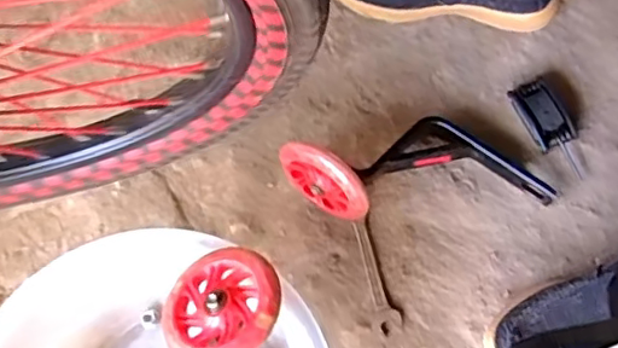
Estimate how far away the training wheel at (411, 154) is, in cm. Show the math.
Edges: (280, 149), (557, 197)
True size ≈ 30.3 cm
Apparent size = √((557 - 280)² + (197 - 149)²) = 281 px
Focal length ≈ 680 px
Distance from the camera = focal length · true size / apparent size = 680 · 30.3 / 281 = 73.3 cm
